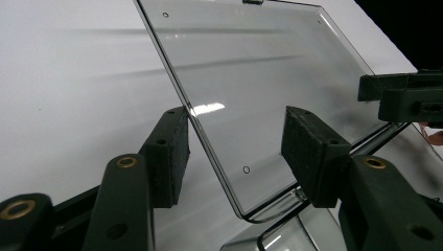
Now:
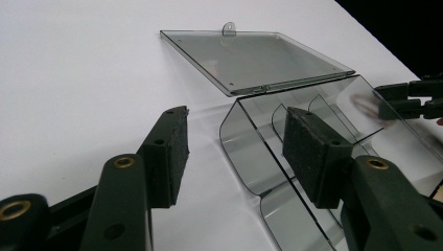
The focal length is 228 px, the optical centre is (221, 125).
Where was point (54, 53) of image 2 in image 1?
out of view
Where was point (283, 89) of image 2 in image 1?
hidden
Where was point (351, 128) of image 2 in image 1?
hidden
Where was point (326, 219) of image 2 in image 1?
out of view
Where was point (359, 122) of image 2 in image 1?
hidden
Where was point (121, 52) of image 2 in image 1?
[52, 100]
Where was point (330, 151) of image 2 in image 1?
on the gripper
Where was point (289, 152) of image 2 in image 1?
on the gripper
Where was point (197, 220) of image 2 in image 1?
out of view
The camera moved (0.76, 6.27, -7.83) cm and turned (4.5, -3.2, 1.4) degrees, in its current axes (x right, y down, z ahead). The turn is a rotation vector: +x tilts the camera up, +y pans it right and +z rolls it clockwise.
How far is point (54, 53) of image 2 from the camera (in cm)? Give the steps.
Match in image 1: out of view, so can't triangulate
Depth ≈ 17.2 cm
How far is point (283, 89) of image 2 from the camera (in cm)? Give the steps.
Match in image 1: hidden, so can't triangulate
Depth ≈ 17.9 cm
